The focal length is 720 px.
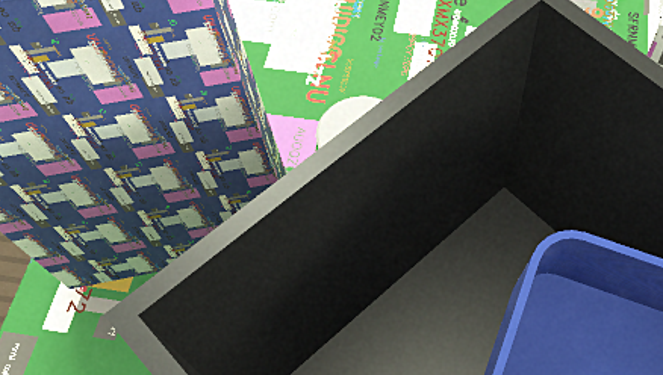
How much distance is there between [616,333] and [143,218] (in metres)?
0.328

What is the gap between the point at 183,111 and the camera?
43.2 cm

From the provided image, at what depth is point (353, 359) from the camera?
1.779 feet

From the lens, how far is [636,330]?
0.405 m

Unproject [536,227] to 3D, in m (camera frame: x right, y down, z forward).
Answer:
(0.168, 0.033, 0.578)

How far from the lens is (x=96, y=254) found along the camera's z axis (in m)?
0.560

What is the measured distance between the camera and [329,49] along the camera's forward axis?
0.698 meters

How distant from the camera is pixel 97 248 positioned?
55.3 centimetres

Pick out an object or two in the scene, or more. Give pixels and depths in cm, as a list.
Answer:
- box (49, 74): 39.2 cm

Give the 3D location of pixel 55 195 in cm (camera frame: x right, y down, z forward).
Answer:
(-17.3, 0.7, 48.6)

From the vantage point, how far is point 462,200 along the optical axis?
1.802 feet

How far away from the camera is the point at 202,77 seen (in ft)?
1.344
